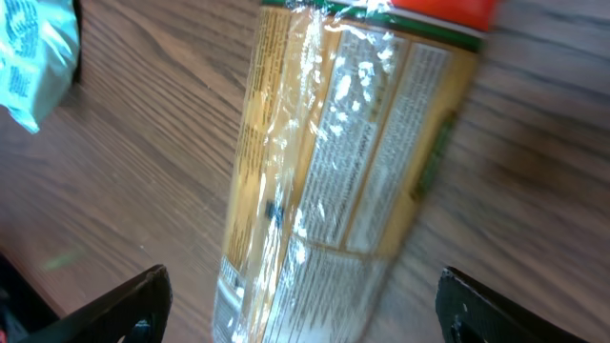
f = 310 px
How far from the camera would you say pixel (92,269) is?
a: 27.9 centimetres
b: 17.4 centimetres
-> a
Distance of pixel (569,305) from the lens?
a: 11.2 centimetres
b: 22.5 centimetres
-> a
Could you work out the distance between pixel (500,321) and pixel (204,121)?
a: 15.6 centimetres
b: 9.9 centimetres
c: 24.5 centimetres
-> a
Please identify which of pixel (591,324) and pixel (204,121) is nearest the camera.
a: pixel (591,324)
b: pixel (204,121)
-> a
Tell me the distance from the viewpoint to pixel (515,151).
a: 19.3 centimetres
b: 10.8 centimetres
-> b
Between pixel (115,76) and pixel (500,321), what's closest to the camera?
a: pixel (500,321)
b: pixel (115,76)
-> a
